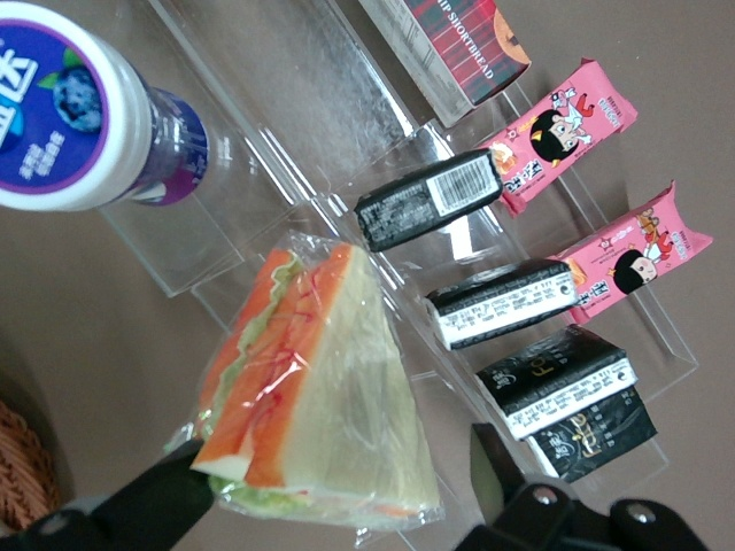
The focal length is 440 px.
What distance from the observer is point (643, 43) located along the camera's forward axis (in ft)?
1.159

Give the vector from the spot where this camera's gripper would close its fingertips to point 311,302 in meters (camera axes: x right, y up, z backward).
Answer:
(-0.012, 0.044, -0.003)

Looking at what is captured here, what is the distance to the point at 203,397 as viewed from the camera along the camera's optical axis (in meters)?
0.139

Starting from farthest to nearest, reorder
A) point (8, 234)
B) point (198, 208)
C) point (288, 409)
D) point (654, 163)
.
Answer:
point (654, 163) → point (8, 234) → point (198, 208) → point (288, 409)

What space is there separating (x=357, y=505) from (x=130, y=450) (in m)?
0.300

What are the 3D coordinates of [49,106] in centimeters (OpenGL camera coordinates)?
(-8.7, 4.6, -11.8)

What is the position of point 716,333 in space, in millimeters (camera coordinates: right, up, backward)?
(307, -51, -391)

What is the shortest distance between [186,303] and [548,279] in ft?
0.899

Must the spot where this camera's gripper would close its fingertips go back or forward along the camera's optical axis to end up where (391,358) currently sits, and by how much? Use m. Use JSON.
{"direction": "forward", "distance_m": 0.038}

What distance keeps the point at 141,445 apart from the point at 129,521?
328 millimetres

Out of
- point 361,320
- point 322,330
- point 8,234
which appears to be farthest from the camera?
point 8,234

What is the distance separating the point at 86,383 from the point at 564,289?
368 mm

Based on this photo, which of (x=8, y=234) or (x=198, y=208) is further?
(x=8, y=234)

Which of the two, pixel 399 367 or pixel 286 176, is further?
pixel 286 176

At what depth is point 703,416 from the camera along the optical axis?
401 millimetres

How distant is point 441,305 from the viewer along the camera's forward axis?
231 millimetres

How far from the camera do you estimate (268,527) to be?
1.271 feet

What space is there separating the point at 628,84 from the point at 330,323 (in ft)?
1.147

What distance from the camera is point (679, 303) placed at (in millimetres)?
385

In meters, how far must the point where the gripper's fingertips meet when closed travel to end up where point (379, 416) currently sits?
0.021

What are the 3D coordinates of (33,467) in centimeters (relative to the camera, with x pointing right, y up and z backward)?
(-24.9, -14.1, -32.2)

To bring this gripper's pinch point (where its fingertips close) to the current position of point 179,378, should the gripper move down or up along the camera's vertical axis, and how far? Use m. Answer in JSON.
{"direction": "down", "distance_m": 0.031}

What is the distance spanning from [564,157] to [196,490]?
283mm

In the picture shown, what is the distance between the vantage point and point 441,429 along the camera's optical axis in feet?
1.259

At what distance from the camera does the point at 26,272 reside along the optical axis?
0.345 metres

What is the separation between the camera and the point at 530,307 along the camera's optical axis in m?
0.228

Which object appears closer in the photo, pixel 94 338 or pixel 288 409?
pixel 288 409
